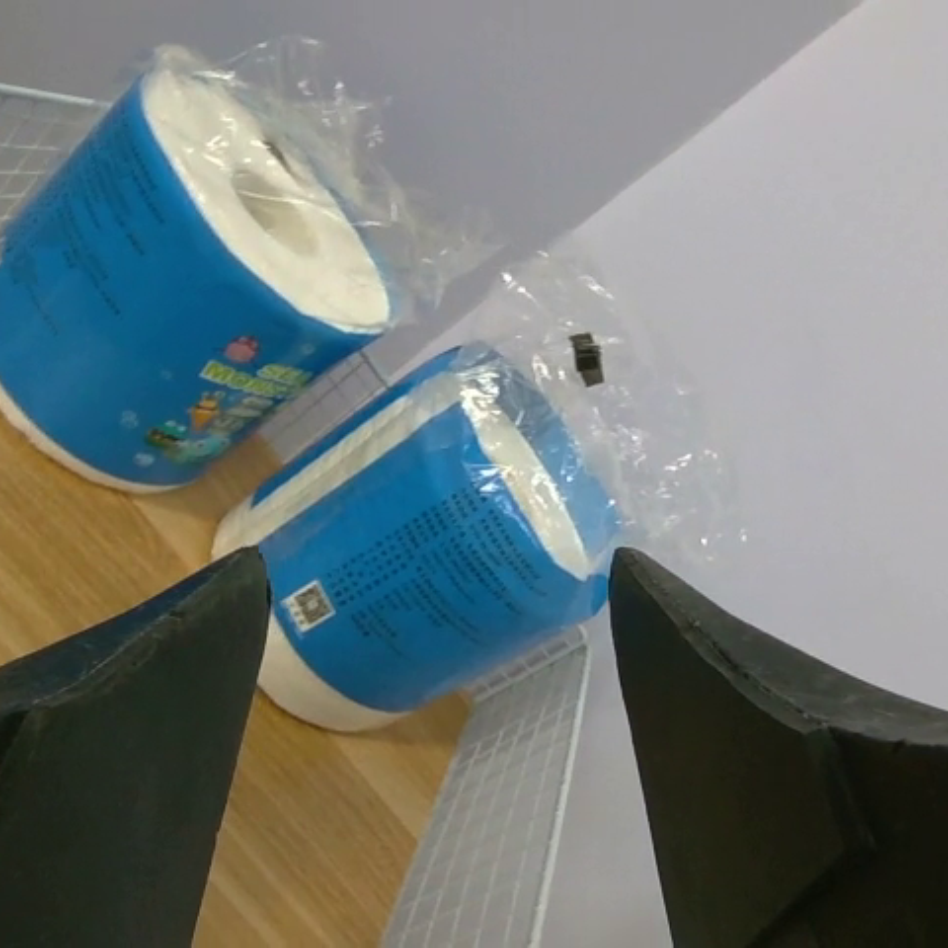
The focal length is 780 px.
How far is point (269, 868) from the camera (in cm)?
24.0
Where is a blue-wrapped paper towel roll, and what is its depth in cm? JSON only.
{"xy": [182, 275], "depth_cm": 22.0}
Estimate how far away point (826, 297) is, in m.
0.364
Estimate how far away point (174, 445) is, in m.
0.264
